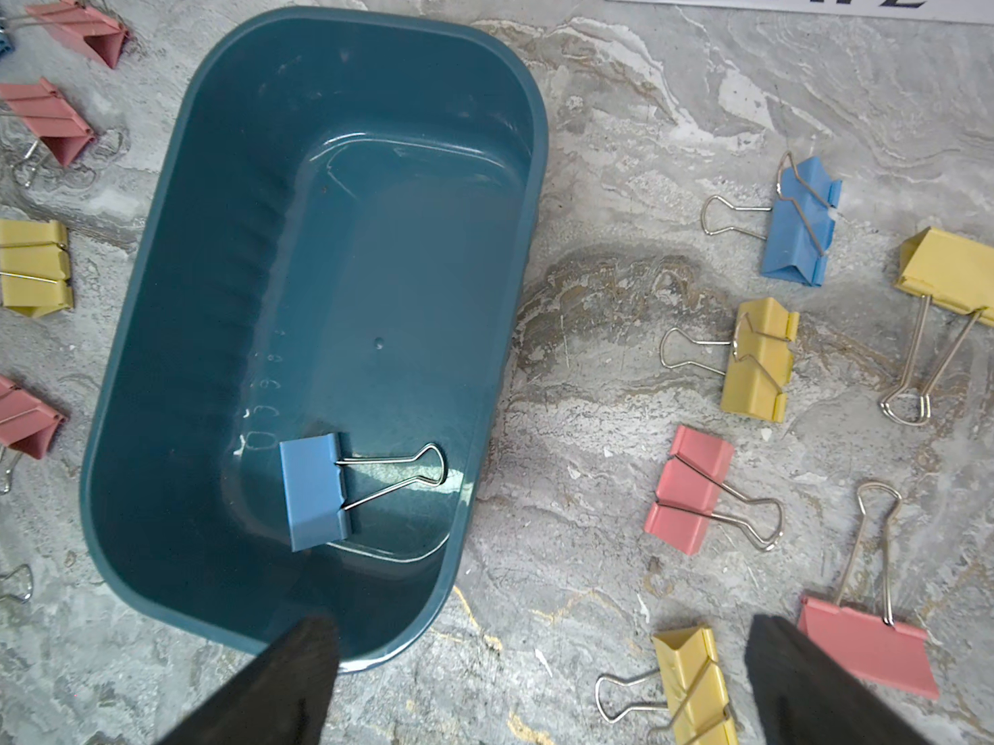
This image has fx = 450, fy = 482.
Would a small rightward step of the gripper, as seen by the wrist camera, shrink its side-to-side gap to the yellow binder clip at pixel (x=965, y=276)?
yes
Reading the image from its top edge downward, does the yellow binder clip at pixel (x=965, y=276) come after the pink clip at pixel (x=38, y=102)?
yes
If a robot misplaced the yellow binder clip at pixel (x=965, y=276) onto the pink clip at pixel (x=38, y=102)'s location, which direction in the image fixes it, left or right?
right
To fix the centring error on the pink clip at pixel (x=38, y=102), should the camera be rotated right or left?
left
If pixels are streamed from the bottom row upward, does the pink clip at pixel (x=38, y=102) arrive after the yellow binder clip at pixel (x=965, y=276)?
yes
